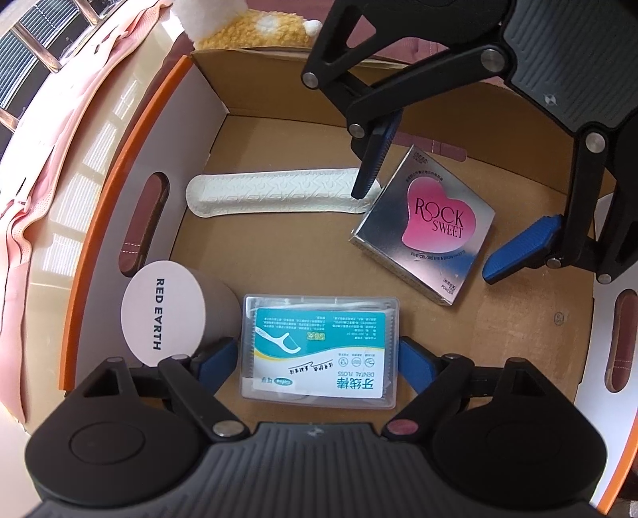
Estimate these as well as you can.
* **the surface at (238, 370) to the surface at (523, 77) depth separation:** 4 inches
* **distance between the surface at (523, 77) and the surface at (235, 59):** 6 inches
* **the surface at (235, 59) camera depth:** 6 inches
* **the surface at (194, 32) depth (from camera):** 6 inches
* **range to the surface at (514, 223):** 7 inches
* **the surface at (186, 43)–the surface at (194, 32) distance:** 4 inches
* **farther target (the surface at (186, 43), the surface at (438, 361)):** the surface at (186, 43)
